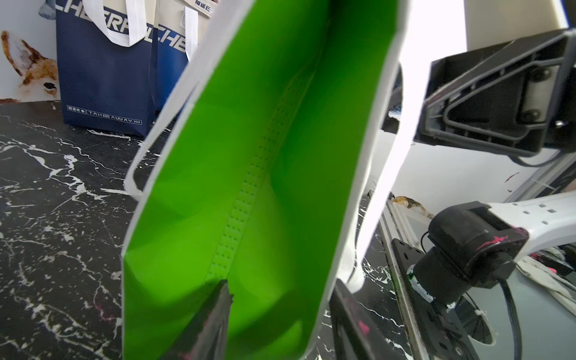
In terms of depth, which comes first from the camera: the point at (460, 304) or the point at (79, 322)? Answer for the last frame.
That would be the point at (79, 322).
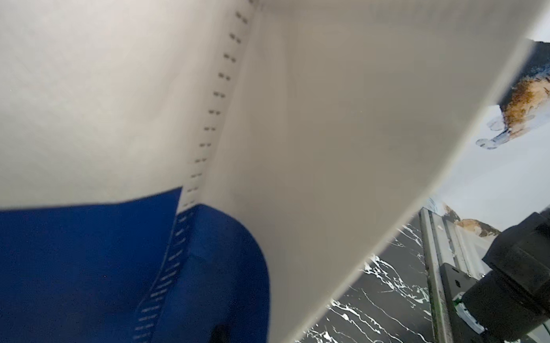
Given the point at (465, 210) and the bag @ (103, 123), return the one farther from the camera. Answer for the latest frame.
That would be the point at (465, 210).
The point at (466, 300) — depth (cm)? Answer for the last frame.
38.3 cm or so.
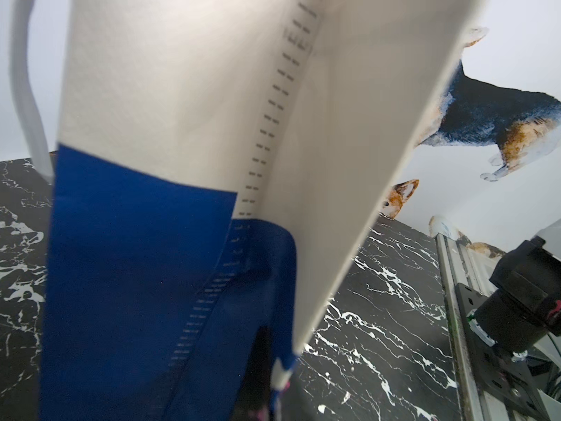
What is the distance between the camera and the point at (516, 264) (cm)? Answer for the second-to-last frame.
About 33.1 cm.
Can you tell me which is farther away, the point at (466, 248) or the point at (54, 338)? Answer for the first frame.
My answer is the point at (466, 248).
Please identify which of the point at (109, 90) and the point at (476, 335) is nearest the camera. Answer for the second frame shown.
Pretty sure it's the point at (109, 90).
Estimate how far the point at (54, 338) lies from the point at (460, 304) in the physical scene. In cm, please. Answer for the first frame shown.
Best guess: 51.7 cm.
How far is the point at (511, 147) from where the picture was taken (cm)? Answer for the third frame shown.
The point at (511, 147) sits about 51.2 cm away.
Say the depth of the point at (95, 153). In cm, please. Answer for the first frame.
About 31.2 cm from the camera.
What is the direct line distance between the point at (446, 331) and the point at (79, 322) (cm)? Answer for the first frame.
roughly 41.2 cm
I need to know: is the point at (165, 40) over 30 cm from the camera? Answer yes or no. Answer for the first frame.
yes
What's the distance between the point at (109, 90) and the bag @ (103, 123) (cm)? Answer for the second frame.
Around 0.6 cm, point to point.
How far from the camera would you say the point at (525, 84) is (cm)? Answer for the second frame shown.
I'd say 55.6 cm.
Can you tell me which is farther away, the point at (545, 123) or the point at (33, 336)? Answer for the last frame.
It would be the point at (545, 123).
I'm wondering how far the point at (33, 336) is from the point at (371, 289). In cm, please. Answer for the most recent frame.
It comes to 40.2 cm.
